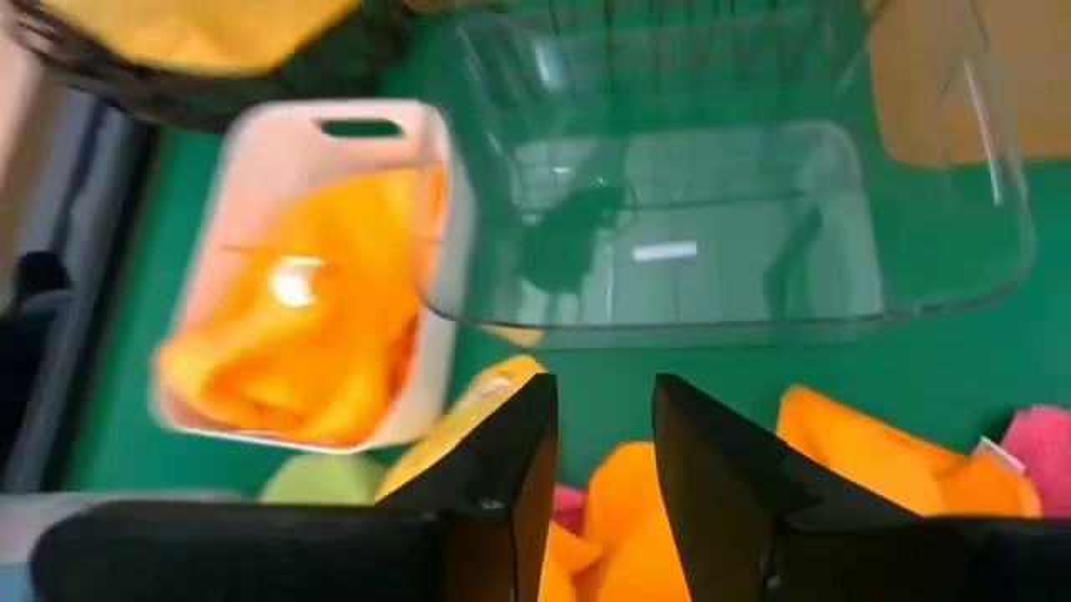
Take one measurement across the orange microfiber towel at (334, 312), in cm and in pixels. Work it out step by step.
Actual size ≈ 10.8 cm
Edges: (253, 249), (405, 367)
Apparent size = √((405 − 253)² + (367 − 249)²) = 192 px
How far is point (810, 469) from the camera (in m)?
0.066
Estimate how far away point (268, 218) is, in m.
0.344
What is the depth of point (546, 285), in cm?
35.6
